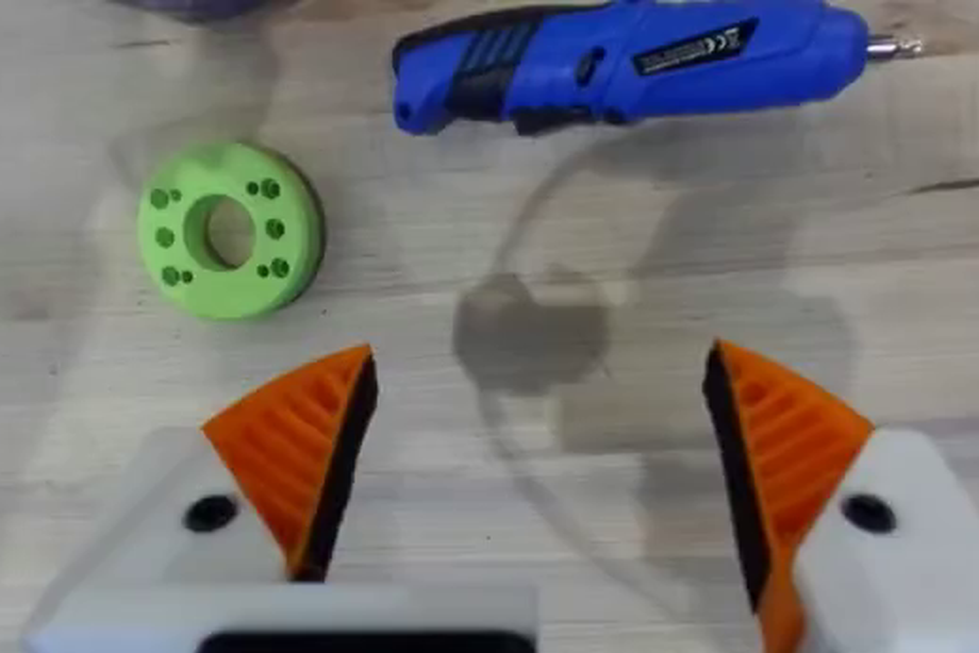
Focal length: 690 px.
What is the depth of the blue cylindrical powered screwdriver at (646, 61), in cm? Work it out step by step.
Physical size ≈ 23.9 cm
Edge pixels: (397, 79), (922, 43)
Size in the image = √((922 − 397)² + (79 − 43)²) = 526 px
Distance = focal length × physical size ÷ size in the image = 690 × 23.9 ÷ 526 = 31.4 cm
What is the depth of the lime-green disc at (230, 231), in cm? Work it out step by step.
Physical size ≈ 9.1 cm
Edge pixels: (138, 231), (321, 231)
Size in the image = 321 − 138 = 183 px
Distance = focal length × physical size ÷ size in the image = 690 × 9.1 ÷ 183 = 34.3 cm
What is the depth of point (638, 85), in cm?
29.1
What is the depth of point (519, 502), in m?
0.365
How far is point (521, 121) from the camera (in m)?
0.314
